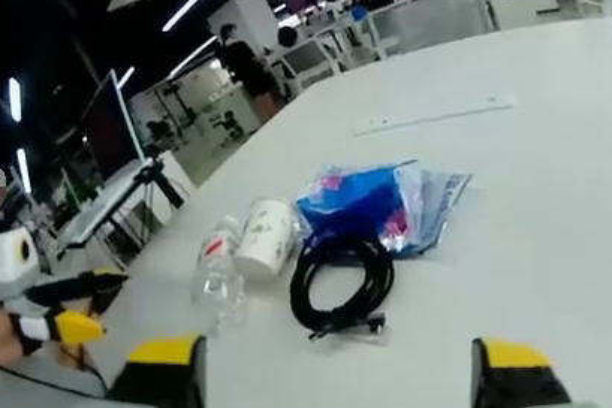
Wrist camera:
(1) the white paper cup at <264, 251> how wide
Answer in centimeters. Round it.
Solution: Around 5cm across.
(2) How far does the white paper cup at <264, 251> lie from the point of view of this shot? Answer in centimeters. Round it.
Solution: Its depth is about 32cm.
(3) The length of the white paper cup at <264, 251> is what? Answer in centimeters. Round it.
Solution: Approximately 9cm.
